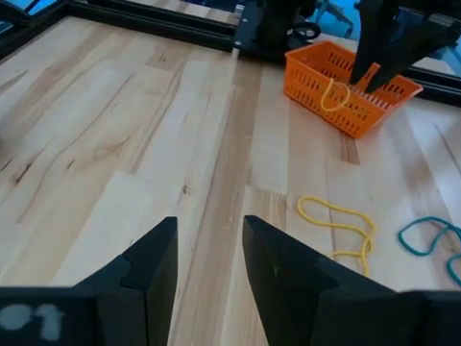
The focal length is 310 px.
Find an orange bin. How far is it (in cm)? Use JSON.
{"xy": [321, 61], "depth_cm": 46.7}
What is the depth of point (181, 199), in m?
0.302
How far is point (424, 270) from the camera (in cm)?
27.9
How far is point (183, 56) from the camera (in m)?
0.504
